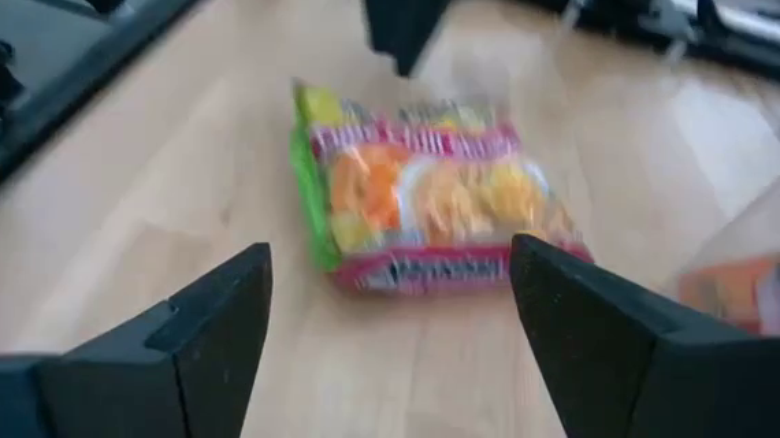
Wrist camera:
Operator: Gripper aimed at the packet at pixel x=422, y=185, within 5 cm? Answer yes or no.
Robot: Yes.
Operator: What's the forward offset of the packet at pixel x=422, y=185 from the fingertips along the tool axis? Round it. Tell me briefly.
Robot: 8 cm forward.
